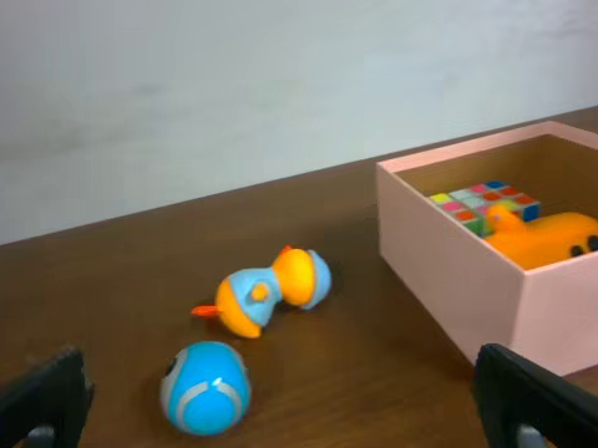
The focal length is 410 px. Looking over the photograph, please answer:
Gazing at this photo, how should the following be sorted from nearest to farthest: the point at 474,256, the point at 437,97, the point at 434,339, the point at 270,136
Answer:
1. the point at 474,256
2. the point at 434,339
3. the point at 270,136
4. the point at 437,97

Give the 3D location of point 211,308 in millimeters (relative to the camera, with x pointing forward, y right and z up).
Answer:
(356, -78, -75)

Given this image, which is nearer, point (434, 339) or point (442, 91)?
point (434, 339)

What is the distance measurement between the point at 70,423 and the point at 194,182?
0.545 m

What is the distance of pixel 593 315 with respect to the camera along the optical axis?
248mm

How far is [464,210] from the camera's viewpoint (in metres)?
0.366

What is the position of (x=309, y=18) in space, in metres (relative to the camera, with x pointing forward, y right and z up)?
(0.545, 0.014, 0.278)

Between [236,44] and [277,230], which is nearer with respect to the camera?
[277,230]

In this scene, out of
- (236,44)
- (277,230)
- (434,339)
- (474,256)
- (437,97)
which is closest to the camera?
(474,256)

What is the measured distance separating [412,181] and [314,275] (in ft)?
0.439

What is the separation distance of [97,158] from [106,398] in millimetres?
362

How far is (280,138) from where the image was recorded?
0.611 m

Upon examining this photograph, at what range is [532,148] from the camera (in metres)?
0.406

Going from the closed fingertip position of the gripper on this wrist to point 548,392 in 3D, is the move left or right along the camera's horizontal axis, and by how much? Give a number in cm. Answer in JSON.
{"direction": "right", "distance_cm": 4.8}

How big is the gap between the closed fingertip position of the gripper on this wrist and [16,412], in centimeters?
5.2

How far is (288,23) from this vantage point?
0.541 m

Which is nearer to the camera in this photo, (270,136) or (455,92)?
(270,136)

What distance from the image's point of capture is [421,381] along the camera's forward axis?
0.950ft

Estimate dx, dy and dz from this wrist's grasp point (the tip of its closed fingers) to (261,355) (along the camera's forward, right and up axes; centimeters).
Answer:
(23.5, -2.7, -7.4)

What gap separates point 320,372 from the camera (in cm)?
30.7

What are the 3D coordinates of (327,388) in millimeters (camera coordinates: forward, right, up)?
(294, 20, -120)

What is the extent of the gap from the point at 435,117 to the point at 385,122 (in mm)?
87

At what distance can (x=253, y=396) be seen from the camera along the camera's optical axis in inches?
11.64

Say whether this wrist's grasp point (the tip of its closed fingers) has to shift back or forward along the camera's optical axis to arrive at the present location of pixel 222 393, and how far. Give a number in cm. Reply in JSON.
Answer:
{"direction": "forward", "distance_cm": 15.2}

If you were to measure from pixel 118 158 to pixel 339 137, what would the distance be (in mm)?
329

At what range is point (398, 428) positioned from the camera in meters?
0.260

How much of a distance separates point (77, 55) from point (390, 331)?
0.492m
